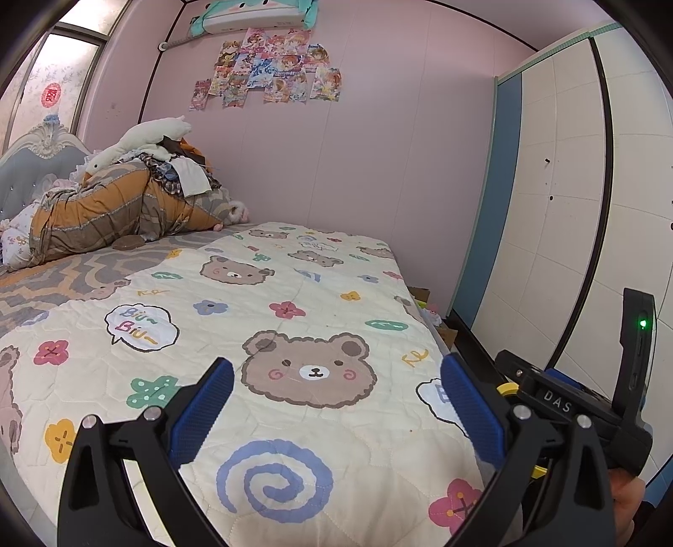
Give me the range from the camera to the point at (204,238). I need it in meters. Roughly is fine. 1.19
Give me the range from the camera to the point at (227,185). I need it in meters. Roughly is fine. 1.72
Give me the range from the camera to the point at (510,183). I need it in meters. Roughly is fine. 1.25
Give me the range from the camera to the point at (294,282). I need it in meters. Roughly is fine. 0.76
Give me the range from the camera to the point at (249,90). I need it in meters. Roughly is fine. 1.45
